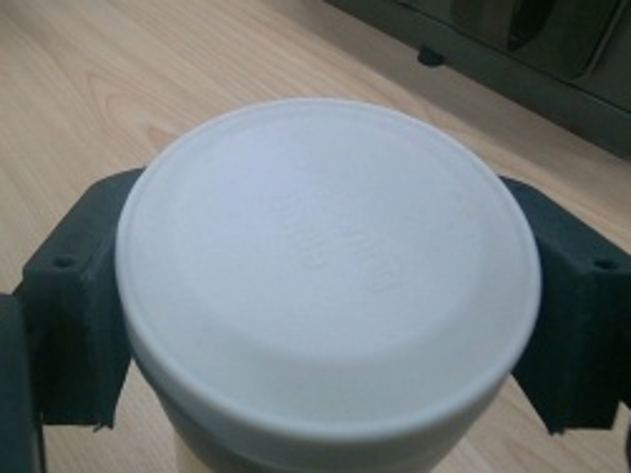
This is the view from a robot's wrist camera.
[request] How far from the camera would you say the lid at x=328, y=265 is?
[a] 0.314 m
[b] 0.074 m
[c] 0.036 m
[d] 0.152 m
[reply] b
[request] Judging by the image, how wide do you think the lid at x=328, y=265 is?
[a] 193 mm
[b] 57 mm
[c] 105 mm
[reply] b
